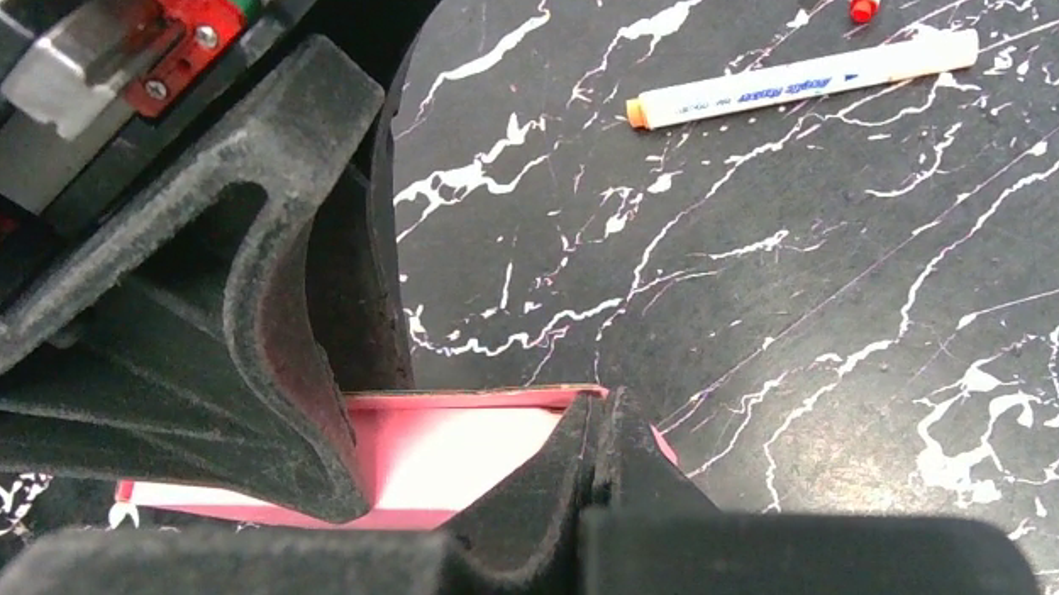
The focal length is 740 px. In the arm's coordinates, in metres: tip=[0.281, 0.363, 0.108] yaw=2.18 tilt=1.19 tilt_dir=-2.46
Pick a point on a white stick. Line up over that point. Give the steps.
White stick: pixel (942, 51)
Going straight down, the gripper lands at: (671, 463)
Error right in the image ≈ 0.099 m
Error up in the image ≈ 0.135 m
Image right, in the arm's axes = (cos(yaw), sin(yaw)) = (cos(2.18), sin(2.18)) = (-0.572, 0.820)
Image up, in the arm's axes = (-sin(yaw), cos(yaw)) = (-0.820, -0.572)
Move = error right * image right + error up * image up = 0.099 * (-0.572, 0.820) + 0.135 * (-0.820, -0.572) = (-0.167, 0.004) m
Goal = tip + move = (0.281, 0.363) + (-0.167, 0.004) = (0.114, 0.367) m
Length of the move = sqrt((-0.167)^2 + 0.004^2) = 0.167 m
Already lined up (within 0.02 m)? 0.167 >= 0.02, so no
